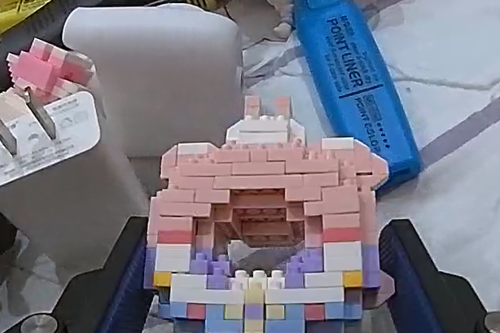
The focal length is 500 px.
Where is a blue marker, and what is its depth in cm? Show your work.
Position in the image: (355, 88)
Edge pixels: (317, 89), (384, 64)
Apparent size = √((384 − 317)² + (89 − 64)²) = 72 px
True size ≈ 2.4 cm
Distance from the camera = focal length × true size / apparent size = 500 × 2.4 / 72 = 16.7 cm
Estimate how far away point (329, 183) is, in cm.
10.7
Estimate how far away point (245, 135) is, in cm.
12.0
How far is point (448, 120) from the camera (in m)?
0.160
